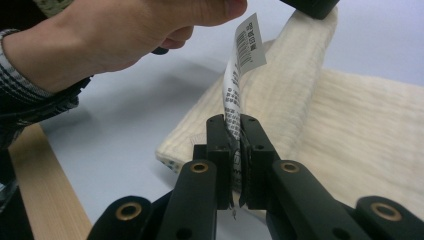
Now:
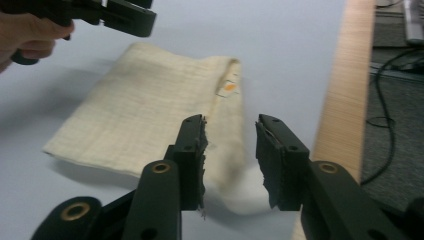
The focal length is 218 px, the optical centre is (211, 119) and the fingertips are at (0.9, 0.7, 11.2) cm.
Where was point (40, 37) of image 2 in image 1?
[204, 22]
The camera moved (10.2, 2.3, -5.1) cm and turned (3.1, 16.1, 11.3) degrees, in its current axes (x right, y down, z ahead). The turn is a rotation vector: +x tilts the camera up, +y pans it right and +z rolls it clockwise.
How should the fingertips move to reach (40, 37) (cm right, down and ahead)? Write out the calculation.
Match in image 1: (204, 22)
Lens distortion: small
Without the rotation = (204, 22) rotated by (-3.1, -16.1, -11.3) degrees = (123, 40)
Shift in x = 123 − 40 = 83 px
Pixels from centre = 123 − 211 = -88 px
Depth = (focal length × move right − pixels from centre × move ahead) / shift = (218 × 10.2 − (-88) × (-5.1)) / 83 = (2223.6 − 448.8) / 83 = 1774.8 / 83 = 21.4 cm
Right of the camera ≈ -17.0 cm
Down from the camera ≈ -8.1 cm
Offset = (right, down, depth) − fingertips = (-17.0, -8.1, 21.4) − (0.9, 0.7, 11.2) = (-17.9, -8.8, 10.2) cm
Would the fingertips close on that exact spot? no
